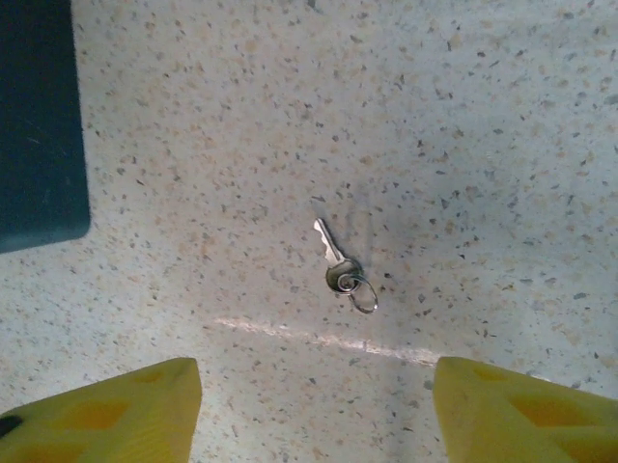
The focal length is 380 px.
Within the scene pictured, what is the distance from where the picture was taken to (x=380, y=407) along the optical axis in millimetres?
149

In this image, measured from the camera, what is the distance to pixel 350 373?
15.1 centimetres

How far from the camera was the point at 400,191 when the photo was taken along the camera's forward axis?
0.431 ft

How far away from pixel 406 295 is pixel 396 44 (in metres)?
0.086

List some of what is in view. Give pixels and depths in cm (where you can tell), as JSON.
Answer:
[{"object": "key", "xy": [333, 258], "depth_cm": 14.4}, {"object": "little ring", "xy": [363, 295]}]

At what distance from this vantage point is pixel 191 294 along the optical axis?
0.172m

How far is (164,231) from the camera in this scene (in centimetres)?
17.1

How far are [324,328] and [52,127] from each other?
0.146 m

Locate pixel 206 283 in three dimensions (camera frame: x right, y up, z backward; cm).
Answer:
(-4.6, -2.1, -16.8)

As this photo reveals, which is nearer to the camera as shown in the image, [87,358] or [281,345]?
[281,345]

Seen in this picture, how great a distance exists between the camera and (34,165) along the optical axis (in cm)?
15.7

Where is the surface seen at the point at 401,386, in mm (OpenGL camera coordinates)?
(35, -58, -144)

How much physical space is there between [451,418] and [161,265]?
5.47 inches

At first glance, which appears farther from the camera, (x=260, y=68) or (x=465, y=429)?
(x=260, y=68)

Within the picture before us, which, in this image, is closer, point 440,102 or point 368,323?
point 440,102

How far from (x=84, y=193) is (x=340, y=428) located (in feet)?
0.524

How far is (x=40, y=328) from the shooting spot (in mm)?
216

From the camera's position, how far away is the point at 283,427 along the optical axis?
0.167 meters
